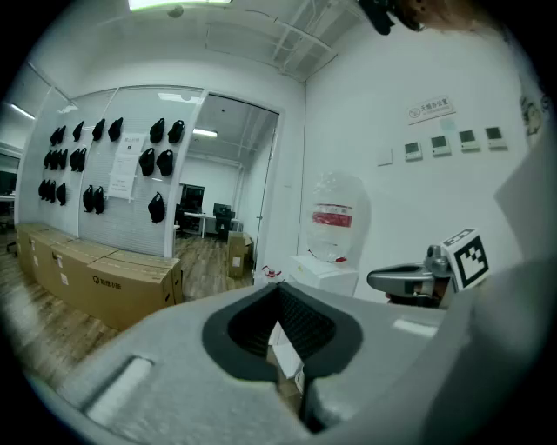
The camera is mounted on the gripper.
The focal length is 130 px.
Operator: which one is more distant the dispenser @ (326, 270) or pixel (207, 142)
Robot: pixel (207, 142)
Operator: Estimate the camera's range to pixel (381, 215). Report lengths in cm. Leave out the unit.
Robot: 57.2
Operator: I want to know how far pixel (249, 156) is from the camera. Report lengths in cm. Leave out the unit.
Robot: 455.1
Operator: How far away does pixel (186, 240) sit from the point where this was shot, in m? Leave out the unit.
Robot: 3.516
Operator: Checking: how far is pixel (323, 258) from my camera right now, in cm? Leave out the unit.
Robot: 67.2
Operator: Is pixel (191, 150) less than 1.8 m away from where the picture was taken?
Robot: no
